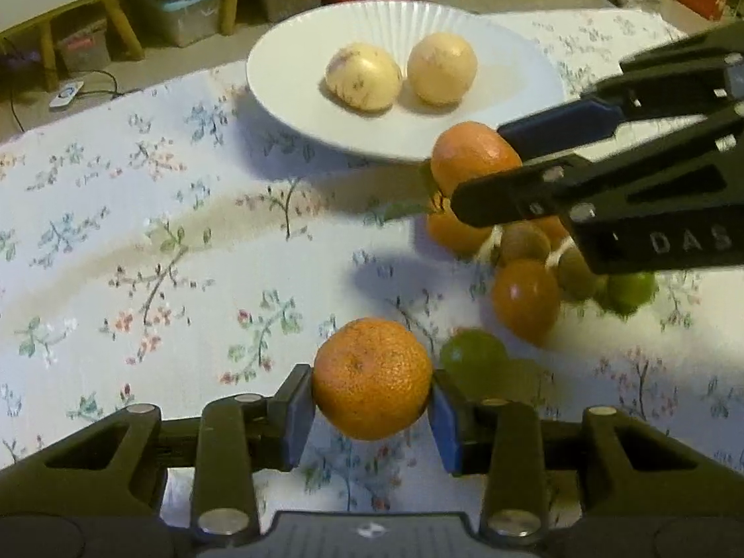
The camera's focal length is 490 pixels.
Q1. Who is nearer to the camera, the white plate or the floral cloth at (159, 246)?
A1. the floral cloth

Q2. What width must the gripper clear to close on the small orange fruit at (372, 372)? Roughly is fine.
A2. 0.04 m

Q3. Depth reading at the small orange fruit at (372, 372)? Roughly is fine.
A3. 0.14 m

